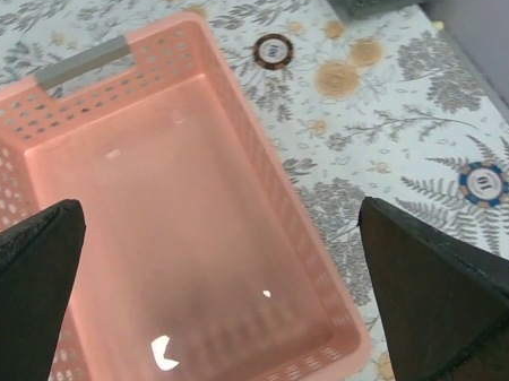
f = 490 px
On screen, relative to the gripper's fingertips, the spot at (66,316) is lower.
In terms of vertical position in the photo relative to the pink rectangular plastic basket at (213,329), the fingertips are further up.
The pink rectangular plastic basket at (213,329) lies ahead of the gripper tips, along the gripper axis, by 60 millimeters.
